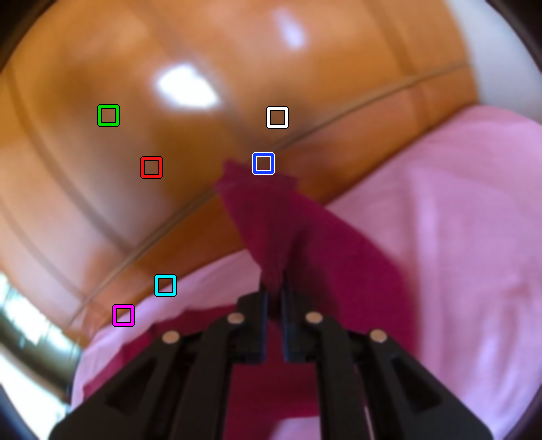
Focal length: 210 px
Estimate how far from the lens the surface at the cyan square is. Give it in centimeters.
55.7 centimetres.
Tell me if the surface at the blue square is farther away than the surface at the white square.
Yes.
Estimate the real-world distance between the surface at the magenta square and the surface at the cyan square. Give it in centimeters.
25.3 centimetres.
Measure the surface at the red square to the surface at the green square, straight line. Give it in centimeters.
15.1 centimetres.
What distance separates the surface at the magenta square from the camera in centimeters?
56.2 centimetres.
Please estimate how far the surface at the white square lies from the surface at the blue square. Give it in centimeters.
9.4 centimetres.
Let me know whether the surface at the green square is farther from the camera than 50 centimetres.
No.
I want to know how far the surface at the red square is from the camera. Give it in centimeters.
35.6 centimetres.
